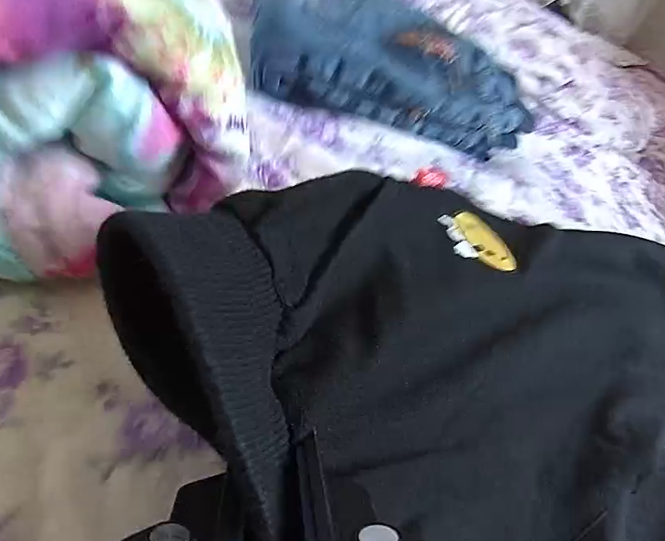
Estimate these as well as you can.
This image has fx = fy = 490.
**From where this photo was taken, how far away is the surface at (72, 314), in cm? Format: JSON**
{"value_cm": 15.5}

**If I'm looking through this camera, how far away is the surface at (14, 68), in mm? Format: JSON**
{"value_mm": 127}

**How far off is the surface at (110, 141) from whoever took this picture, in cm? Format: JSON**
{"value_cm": 15.4}

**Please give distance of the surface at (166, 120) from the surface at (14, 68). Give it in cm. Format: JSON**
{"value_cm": 5.8}

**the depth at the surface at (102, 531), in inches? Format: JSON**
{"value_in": 4.4}

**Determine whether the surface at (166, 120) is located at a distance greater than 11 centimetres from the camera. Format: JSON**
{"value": true}

